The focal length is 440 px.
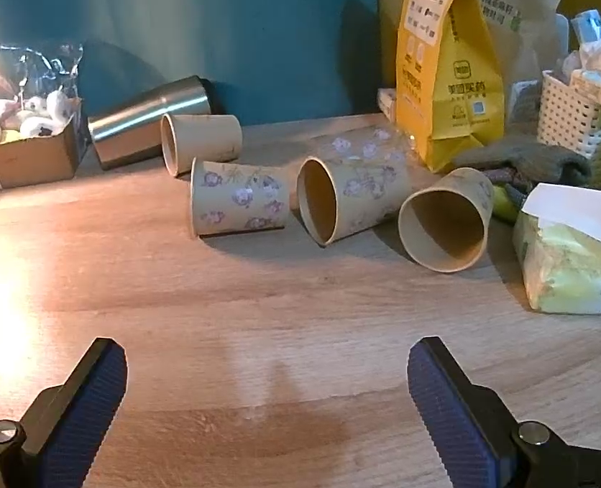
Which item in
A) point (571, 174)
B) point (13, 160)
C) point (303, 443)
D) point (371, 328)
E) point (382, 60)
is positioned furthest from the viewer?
point (382, 60)

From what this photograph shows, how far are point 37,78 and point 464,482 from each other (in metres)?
0.638

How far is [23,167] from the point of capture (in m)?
0.480

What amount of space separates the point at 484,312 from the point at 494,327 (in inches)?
0.61

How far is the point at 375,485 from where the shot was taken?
21.5 centimetres

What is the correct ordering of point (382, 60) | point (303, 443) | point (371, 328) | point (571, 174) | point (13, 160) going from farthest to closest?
1. point (382, 60)
2. point (13, 160)
3. point (571, 174)
4. point (371, 328)
5. point (303, 443)

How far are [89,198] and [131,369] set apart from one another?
10.39 inches

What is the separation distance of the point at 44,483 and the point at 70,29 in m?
0.630

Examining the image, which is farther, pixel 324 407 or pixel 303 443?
pixel 324 407

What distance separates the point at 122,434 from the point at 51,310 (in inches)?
5.62

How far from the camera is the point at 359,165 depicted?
14.49 inches

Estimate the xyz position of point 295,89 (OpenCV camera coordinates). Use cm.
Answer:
(-0.5, -22.2, 61.1)

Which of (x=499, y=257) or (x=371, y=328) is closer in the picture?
(x=371, y=328)

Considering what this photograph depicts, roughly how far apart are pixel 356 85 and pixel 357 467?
54.3 centimetres

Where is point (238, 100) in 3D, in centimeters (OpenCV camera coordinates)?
(-8.8, -20.7, 60.9)

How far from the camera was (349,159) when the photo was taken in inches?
16.11

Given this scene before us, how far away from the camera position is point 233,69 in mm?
584

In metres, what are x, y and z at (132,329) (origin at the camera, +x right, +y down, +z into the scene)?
(-0.125, 0.065, 0.311)

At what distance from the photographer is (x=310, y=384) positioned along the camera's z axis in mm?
273

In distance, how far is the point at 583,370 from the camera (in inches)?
10.11

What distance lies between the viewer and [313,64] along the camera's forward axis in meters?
0.595

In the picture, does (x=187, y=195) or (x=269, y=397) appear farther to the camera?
(x=187, y=195)

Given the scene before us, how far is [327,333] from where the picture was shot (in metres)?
0.307
